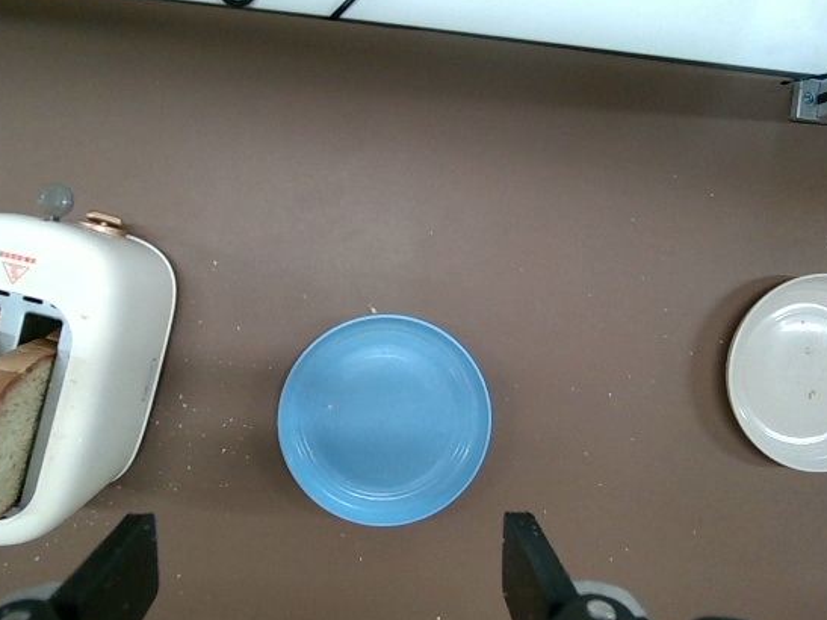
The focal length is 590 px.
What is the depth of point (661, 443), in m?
0.591
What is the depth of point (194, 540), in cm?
55.8
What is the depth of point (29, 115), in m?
0.533
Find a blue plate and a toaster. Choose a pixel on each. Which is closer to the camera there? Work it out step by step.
Blue plate: pixel (386, 410), depth ~ 56.2 cm
Toaster: pixel (86, 280), depth ~ 38.6 cm
Depths: 38.6 < 56.2
Closer to the camera: toaster
